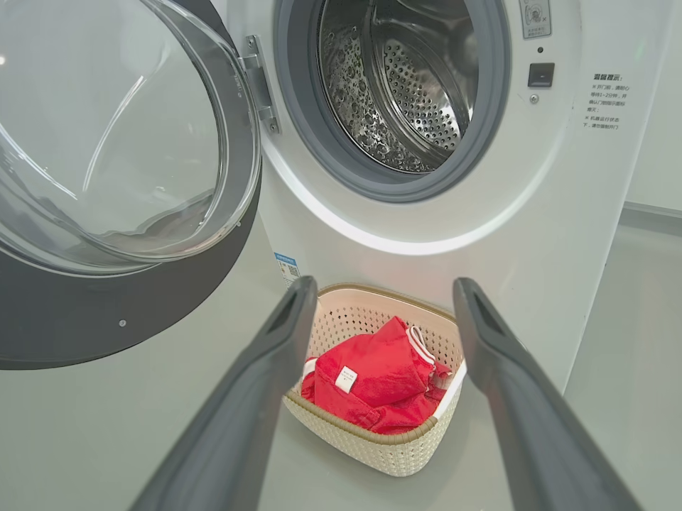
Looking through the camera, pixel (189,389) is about 687 millimetres away.
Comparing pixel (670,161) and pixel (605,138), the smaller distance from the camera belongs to pixel (605,138).
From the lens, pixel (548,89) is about 341 millimetres away.
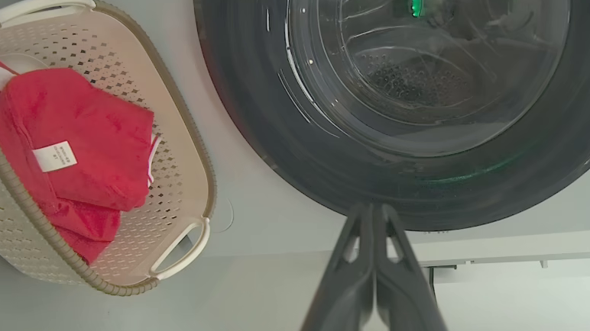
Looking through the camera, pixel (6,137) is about 395 millimetres away.
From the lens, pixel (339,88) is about 489 millimetres away.
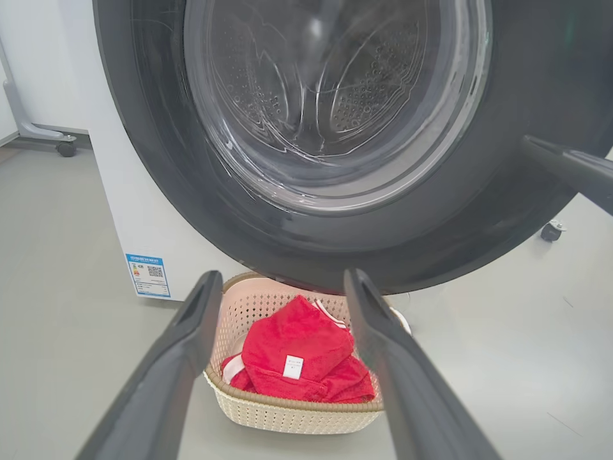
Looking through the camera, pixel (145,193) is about 469 millimetres away.
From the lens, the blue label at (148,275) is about 557 millimetres away.
